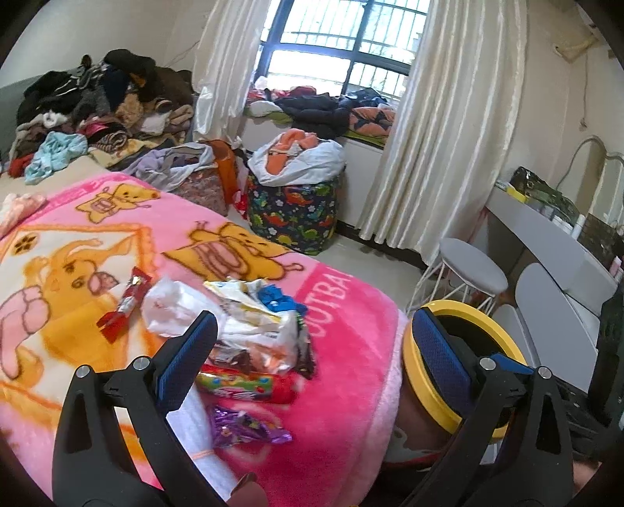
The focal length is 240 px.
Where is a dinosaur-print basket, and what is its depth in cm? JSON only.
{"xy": [295, 217], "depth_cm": 120.6}
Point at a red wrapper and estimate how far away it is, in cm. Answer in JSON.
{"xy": [113, 324], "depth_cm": 17.8}
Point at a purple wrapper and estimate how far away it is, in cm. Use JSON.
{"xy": [233, 426], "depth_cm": 14.3}
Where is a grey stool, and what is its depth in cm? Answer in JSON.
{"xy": [467, 261], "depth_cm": 78.6}
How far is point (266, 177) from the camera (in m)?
1.07
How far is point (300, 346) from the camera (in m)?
0.22
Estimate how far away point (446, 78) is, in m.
0.88
